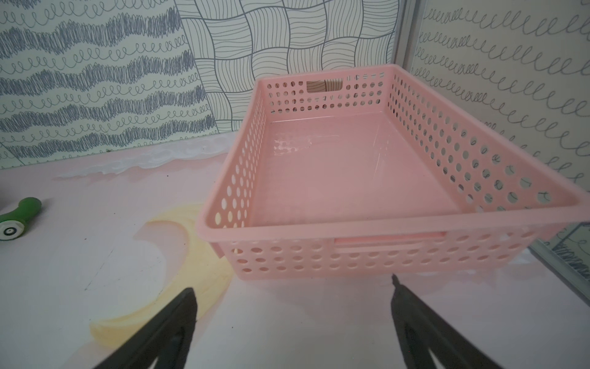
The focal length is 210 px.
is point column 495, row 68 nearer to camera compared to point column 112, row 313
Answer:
No
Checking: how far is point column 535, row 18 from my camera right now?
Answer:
I'd estimate 20.2 centimeters.
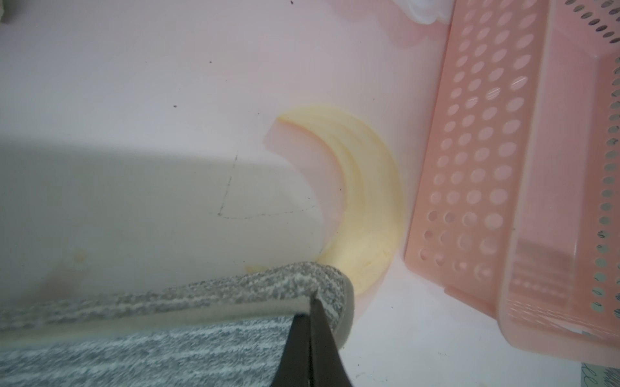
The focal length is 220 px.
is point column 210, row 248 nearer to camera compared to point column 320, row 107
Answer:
Yes
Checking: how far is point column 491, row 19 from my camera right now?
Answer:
I'd estimate 17.2 centimeters.
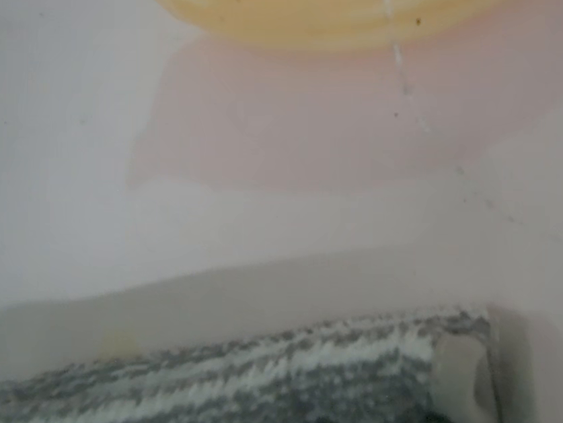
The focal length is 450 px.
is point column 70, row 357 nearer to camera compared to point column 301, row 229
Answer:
No
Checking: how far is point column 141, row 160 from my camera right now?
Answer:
I'd estimate 11.8 centimeters.
